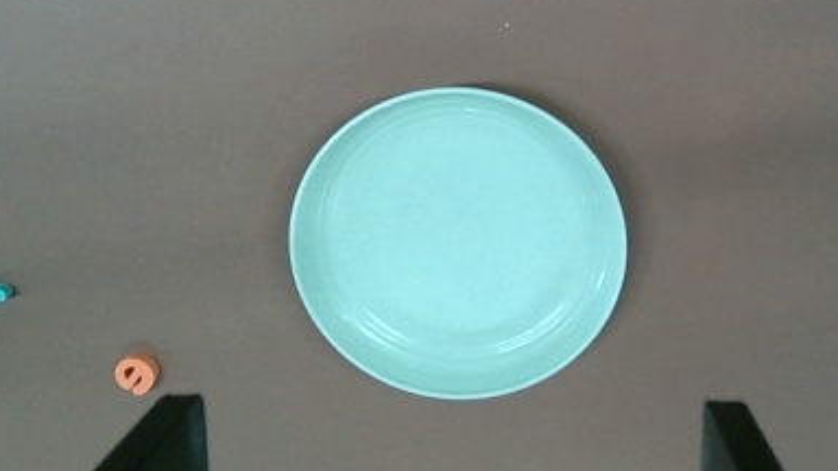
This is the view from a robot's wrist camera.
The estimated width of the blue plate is 19.7 centimetres.
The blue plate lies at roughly 51.8 centimetres from the camera.
